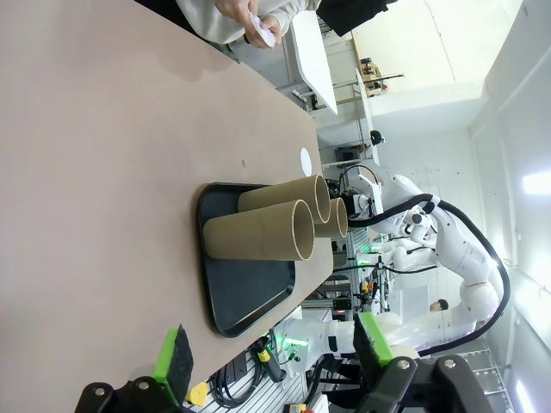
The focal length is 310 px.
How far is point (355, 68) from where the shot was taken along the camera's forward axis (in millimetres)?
3923

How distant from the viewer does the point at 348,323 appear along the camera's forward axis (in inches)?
38.90

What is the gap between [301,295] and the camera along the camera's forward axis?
2.704 ft

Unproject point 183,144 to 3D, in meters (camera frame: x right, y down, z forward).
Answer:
(-0.143, -0.102, 0.463)

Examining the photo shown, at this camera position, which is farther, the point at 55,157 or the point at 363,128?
the point at 363,128

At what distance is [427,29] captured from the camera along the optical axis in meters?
4.053

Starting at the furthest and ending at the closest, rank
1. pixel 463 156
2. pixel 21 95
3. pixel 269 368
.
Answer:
pixel 463 156 > pixel 269 368 > pixel 21 95

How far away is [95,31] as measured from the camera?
0.306m

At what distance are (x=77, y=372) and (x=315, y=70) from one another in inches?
58.37

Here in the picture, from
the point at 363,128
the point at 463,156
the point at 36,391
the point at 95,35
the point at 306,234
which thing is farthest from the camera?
the point at 463,156

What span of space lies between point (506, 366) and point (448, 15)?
5.602 meters

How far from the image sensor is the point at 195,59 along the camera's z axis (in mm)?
505

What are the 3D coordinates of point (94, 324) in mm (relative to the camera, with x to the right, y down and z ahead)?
(-199, 126, 286)

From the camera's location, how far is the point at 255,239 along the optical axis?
0.427m

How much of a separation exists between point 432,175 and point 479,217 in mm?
1158

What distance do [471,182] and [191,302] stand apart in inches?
223.86

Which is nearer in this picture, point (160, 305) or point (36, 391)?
point (36, 391)

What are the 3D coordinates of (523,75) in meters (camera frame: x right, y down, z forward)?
(2.754, -1.502, 2.460)

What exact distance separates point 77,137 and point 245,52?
5.258 ft

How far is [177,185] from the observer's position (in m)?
0.443

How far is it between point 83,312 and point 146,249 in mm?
121

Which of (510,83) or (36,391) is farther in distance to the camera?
(510,83)

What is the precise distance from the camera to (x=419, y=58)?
4172 millimetres
